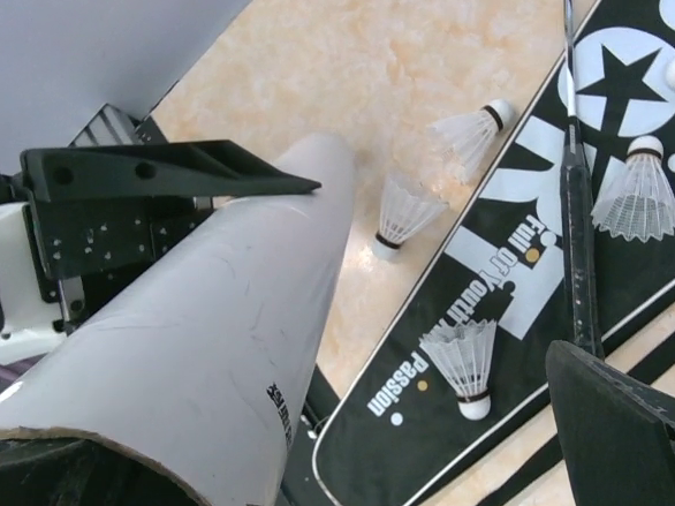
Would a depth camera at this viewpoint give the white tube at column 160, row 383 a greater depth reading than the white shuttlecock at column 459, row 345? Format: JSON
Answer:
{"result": "no"}
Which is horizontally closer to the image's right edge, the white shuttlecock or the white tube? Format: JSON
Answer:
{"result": "the white shuttlecock"}
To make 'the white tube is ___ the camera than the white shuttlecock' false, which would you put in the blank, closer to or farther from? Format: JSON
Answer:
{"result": "farther from"}
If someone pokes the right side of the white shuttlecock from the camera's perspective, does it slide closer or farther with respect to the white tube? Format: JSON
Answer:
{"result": "closer"}
